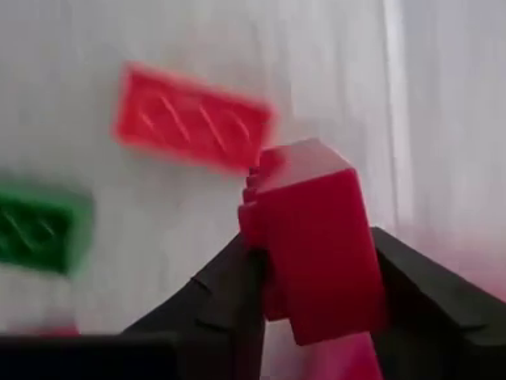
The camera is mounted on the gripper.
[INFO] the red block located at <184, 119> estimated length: 2.4 in.
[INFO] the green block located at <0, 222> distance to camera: 7.3 in.
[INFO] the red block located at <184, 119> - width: 1.2 in.
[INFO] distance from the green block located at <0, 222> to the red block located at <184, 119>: 3.7 in.
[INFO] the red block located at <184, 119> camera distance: 7.0 in.
